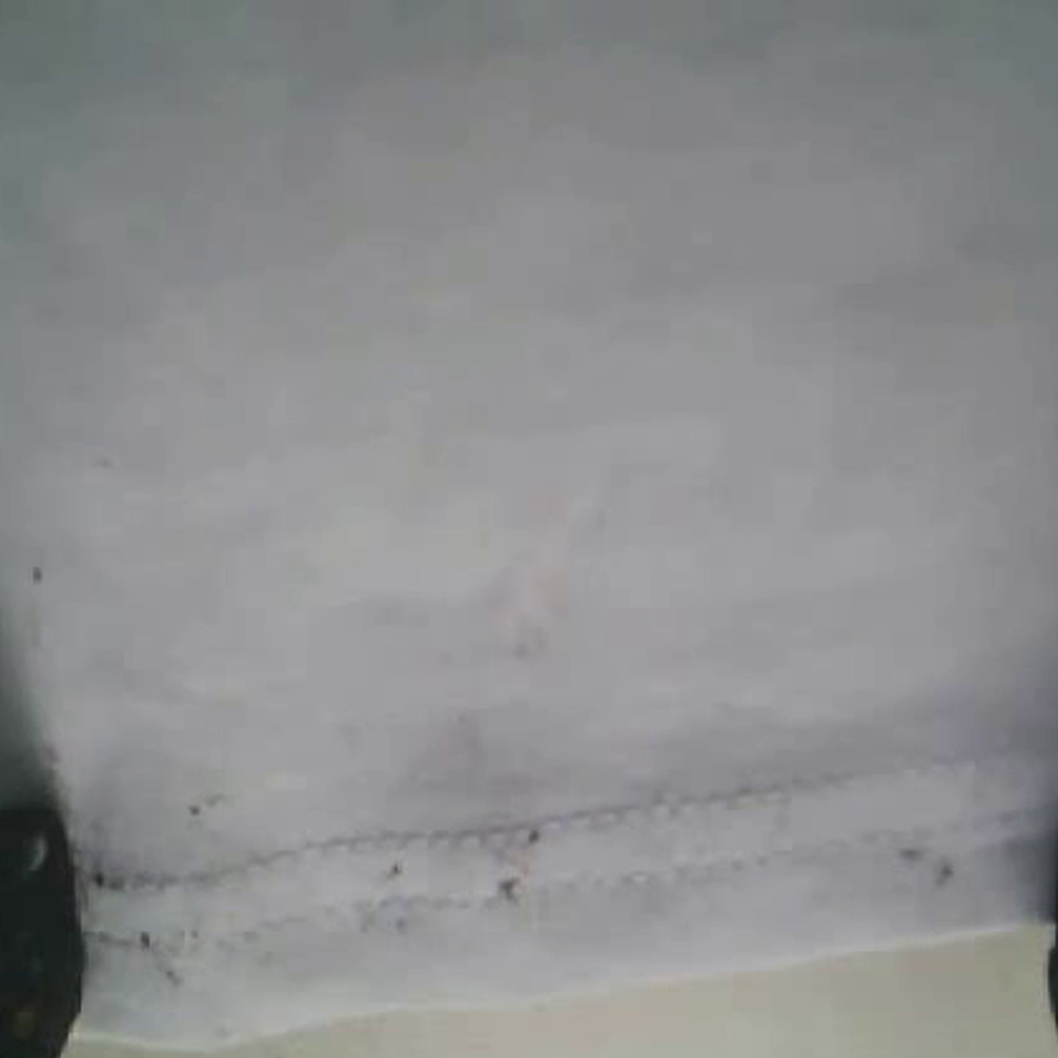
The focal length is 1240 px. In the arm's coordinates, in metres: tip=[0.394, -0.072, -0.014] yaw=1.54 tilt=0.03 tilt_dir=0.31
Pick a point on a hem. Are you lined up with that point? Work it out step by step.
Hem: at (573, 851)
Where the gripper would land: (561, 893)
Gap right in the picture ≈ 0.001 m
Gap up in the picture ≈ 0.003 m
Picture right, in the arm's axes = (cos(yaw), sin(yaw)) = (cos(1.54), sin(1.54)) = (0.031, 1.000)
Picture up, in the arm's axes = (-sin(yaw), cos(yaw)) = (-1.000, 0.031)
Move = gap right × picture right + gap up × picture up = 0.001 × (0.031, 1.000) + 0.003 × (-1.000, 0.031) = (-0.003, 0.001) m
Goal = tip + move = (0.394, -0.072) + (-0.003, 0.001) = (0.391, -0.071) m
Distance to move = √((-0.003)² + 0.001²) = 0.003 m
Lined up (within 0.02 m)? 0.003 < 0.02, so yes
